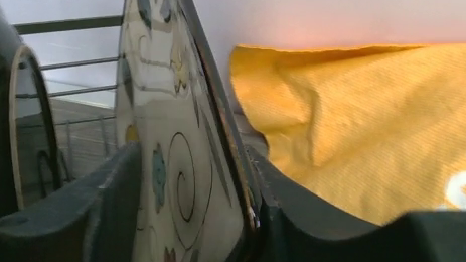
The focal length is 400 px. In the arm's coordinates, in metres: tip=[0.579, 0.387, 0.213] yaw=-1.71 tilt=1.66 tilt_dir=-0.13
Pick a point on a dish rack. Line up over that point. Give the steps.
Dish rack: at (85, 127)
Going straight down, the gripper lands at: (187, 154)
Error right in the image: about -0.094 m
Error up in the image: about 0.162 m
Image right, in the arm's axes = (cos(yaw), sin(yaw)) = (cos(-1.71), sin(-1.71)) = (-0.139, -0.990)
Image up, in the arm's axes = (-sin(yaw), cos(yaw)) = (0.990, -0.139)
Move = error right * image right + error up * image up = -0.094 * (-0.139, -0.990) + 0.162 * (0.990, -0.139) = (0.173, 0.071) m
Target = tip + move = (0.579, 0.387) + (0.173, 0.071) = (0.752, 0.458) m
Distance to move = sqrt(0.173^2 + 0.071^2) = 0.187 m
Lined up before moving (within 0.02 m)? 0.187 >= 0.02, so no
